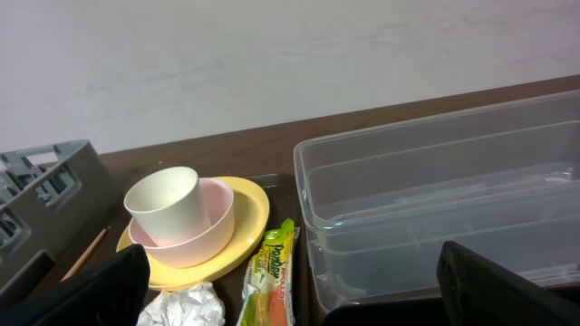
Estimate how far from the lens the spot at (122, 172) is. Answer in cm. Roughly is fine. The camera is 56 centimeters from the spot at (122, 172).
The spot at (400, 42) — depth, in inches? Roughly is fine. 21 inches, roughly.
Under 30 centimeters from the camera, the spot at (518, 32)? No
